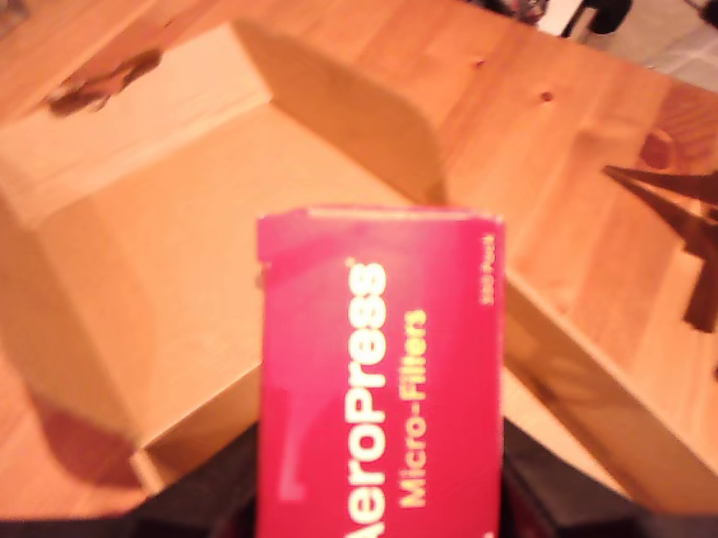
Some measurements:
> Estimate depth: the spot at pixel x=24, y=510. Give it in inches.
11.6 in
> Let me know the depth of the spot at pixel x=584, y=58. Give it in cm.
47.5 cm
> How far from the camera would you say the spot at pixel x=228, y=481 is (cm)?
8.7 cm
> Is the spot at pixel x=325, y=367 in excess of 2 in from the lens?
yes
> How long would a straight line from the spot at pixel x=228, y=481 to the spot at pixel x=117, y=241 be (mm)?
319 mm
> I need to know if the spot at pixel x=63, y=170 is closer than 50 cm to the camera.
yes
